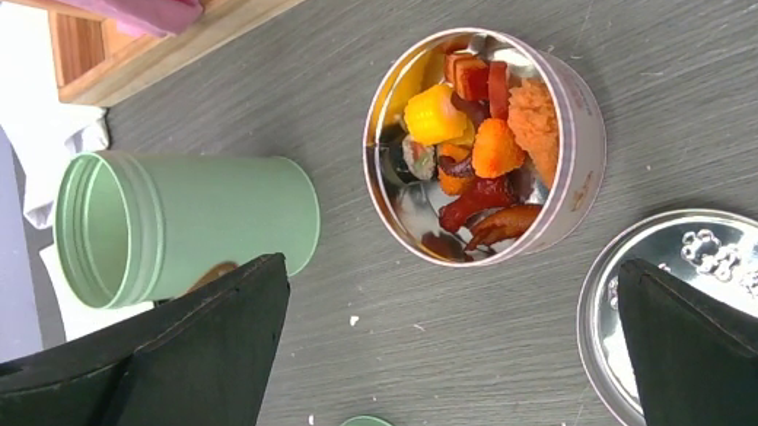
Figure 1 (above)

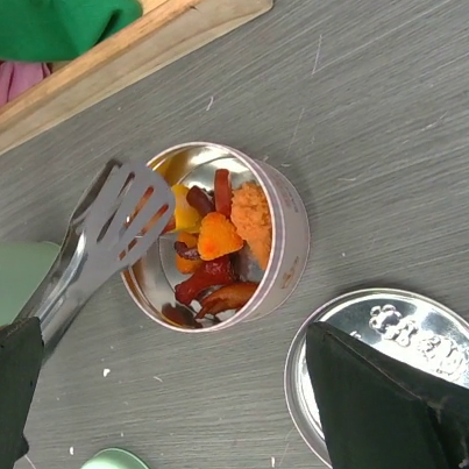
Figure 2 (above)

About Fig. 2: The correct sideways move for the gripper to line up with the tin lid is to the right.
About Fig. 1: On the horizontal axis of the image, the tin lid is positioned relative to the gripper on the right.
